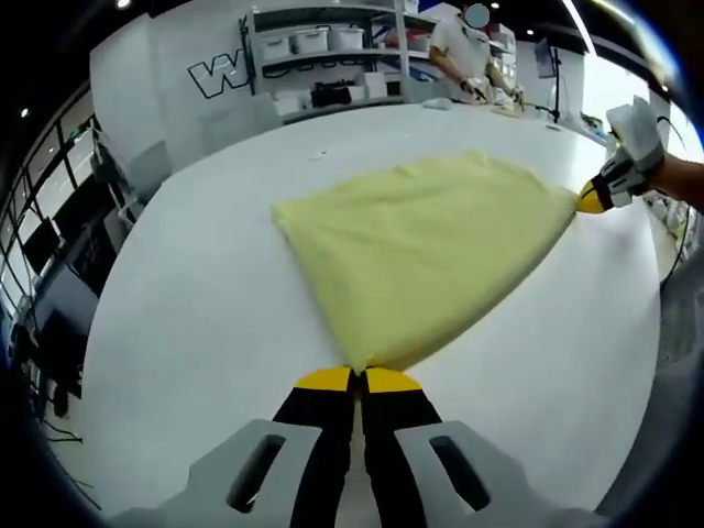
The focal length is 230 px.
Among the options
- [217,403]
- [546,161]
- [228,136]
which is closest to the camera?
[217,403]

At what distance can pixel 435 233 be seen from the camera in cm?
18.3

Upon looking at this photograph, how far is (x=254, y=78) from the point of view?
1617mm

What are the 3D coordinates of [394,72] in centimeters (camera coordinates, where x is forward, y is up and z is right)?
(227.2, 251.1, 48.4)

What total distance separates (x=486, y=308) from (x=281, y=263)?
16.3cm

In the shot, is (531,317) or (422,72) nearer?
(531,317)

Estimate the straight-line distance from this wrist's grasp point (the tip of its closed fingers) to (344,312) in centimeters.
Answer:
2.7

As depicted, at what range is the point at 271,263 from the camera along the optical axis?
0.638ft

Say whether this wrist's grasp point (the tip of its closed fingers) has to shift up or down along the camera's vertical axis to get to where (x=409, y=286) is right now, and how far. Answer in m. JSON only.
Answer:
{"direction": "up", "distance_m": 0.036}

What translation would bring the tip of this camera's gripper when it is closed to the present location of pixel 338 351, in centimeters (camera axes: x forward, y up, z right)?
(0.6, -0.1, -0.9)

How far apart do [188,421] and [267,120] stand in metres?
1.335

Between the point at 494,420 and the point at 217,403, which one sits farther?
the point at 217,403

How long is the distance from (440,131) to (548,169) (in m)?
0.281

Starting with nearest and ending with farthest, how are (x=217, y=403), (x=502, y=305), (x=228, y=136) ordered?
1. (x=217, y=403)
2. (x=502, y=305)
3. (x=228, y=136)

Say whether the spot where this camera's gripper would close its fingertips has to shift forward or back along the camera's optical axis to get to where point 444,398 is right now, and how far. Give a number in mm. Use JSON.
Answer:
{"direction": "back", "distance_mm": 24}

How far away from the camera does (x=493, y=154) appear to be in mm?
351

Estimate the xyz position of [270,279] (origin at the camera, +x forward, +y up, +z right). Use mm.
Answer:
(180, -13, -71)

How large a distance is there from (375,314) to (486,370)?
0.245 ft

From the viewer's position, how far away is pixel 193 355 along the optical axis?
0.432 ft

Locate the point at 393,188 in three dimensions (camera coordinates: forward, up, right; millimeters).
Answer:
(241, 81, 39)

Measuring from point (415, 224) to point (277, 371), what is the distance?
0.154m

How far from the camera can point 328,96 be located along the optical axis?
1684mm

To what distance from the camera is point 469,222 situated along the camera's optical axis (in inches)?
7.47

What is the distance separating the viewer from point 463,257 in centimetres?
16.1

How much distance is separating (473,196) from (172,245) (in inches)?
15.12

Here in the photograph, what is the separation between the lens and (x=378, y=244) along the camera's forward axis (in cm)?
18.0
